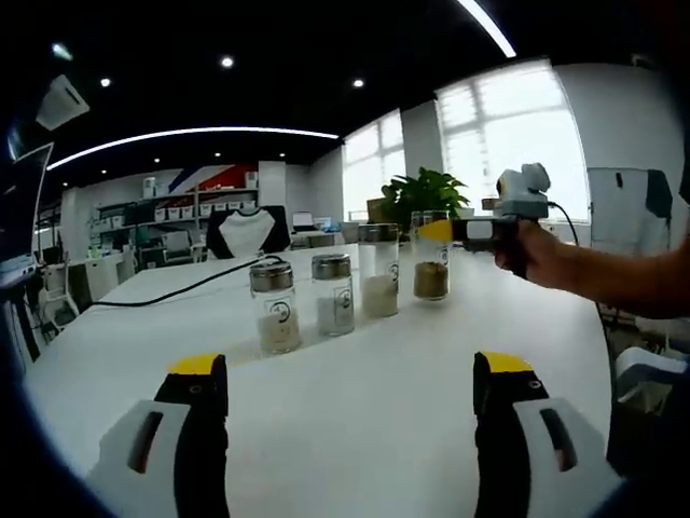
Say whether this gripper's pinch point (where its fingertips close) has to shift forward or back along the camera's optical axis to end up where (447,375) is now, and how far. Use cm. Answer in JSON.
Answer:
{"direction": "forward", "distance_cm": 3.5}

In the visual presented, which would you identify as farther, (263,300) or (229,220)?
(229,220)

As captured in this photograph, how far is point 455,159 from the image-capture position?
2.327m

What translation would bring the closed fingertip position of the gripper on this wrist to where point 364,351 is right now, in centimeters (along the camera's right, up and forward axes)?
(1.5, -4.2, 8.7)

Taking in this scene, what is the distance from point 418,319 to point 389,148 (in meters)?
3.477

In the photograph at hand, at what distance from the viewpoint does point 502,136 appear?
175.6cm

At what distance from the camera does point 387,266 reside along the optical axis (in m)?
0.284

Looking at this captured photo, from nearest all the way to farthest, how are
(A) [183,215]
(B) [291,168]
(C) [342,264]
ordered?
(C) [342,264] < (A) [183,215] < (B) [291,168]

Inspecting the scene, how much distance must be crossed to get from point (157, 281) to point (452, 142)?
9.701 ft

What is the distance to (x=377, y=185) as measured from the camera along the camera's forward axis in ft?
11.741

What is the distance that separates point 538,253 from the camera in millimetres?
200

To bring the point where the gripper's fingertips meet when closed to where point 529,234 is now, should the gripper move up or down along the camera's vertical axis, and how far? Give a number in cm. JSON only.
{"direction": "up", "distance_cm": 7.7}

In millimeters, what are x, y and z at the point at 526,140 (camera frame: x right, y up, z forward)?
(1758, 1174, 1539)

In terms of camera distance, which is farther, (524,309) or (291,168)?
(291,168)

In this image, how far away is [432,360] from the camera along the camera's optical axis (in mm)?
183

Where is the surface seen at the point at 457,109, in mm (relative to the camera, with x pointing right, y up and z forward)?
(1296, 1814, 2121)

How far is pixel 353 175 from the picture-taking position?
4.096 meters

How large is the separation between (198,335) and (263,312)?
12.4 cm

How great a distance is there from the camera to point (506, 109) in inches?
63.42

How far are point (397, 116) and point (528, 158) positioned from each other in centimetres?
211.1

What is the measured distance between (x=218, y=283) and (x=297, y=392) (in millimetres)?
455

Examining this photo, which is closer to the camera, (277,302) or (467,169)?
(277,302)

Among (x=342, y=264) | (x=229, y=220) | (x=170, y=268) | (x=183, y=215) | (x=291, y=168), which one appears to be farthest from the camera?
(x=291, y=168)

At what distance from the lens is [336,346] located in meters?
0.223

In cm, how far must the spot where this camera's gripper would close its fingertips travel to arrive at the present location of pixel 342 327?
12.6

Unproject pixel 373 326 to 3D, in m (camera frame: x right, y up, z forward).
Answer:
(0.026, -0.084, 0.269)

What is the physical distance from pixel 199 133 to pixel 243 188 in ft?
5.485
